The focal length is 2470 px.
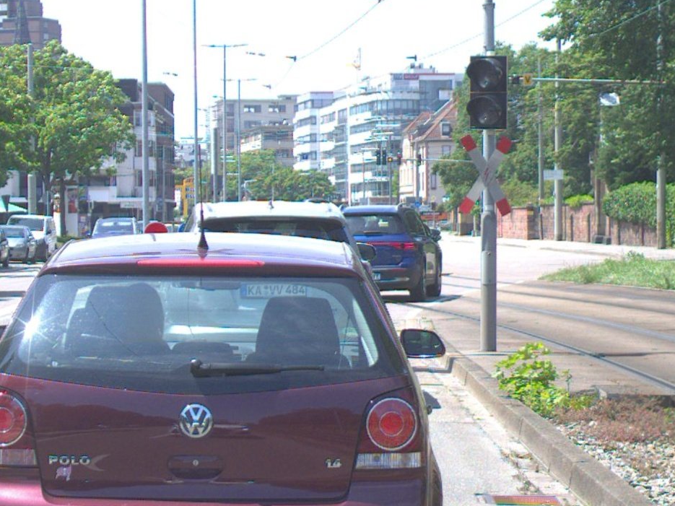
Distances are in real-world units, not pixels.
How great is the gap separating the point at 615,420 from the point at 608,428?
806 millimetres

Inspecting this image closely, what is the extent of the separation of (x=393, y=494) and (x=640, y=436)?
9.05m

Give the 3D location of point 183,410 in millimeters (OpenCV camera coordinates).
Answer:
(-469, 476, 7521)

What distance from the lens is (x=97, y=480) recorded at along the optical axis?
7643 millimetres

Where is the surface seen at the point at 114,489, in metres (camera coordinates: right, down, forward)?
(-0.68, 0.72, 7.57)

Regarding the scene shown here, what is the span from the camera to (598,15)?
7184 centimetres

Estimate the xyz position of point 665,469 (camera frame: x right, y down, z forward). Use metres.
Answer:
(1.91, 1.25, 14.42)

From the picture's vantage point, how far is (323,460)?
7.62 meters

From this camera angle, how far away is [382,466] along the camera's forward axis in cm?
767

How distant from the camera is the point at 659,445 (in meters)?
16.8

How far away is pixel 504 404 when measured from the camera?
66.3 ft

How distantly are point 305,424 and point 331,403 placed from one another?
10 cm

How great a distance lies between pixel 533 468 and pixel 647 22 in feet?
181

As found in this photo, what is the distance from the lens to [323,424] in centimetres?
763

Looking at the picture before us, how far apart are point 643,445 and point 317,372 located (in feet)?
28.5

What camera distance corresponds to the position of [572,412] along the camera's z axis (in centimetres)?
1826

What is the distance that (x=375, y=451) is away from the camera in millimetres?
7670
